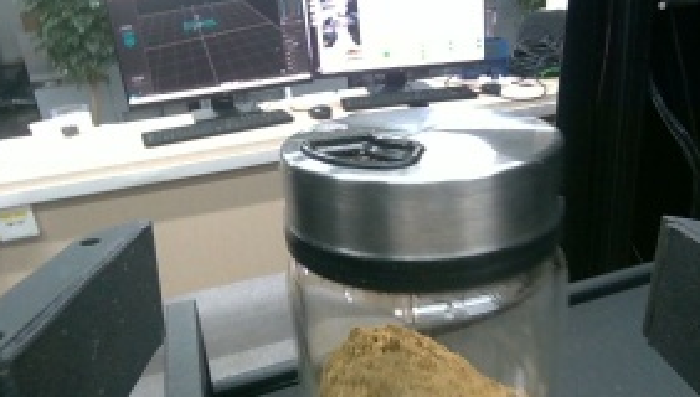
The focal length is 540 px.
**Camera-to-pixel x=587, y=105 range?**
1.30 m.

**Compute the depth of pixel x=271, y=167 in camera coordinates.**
1.38 m.

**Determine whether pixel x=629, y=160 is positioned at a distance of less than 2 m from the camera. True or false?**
True.

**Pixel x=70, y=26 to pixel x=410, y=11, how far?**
2.33 m.

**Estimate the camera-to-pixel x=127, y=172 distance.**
1.30 m.

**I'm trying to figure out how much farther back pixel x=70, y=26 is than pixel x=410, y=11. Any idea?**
1.37 m.

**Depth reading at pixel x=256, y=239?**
1.42 m.

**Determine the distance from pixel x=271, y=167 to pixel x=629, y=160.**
0.87 m.

